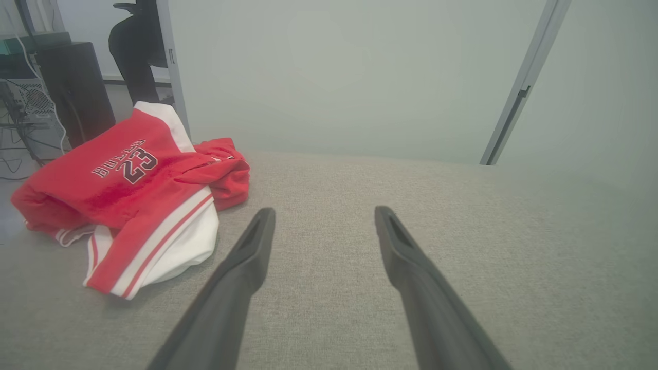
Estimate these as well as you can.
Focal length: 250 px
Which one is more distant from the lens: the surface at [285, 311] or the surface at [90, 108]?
the surface at [90, 108]
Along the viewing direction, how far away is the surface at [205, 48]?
658 mm
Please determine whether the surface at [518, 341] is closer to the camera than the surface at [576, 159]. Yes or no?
yes
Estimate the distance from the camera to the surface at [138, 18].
1285 mm
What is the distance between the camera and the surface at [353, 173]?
423 mm
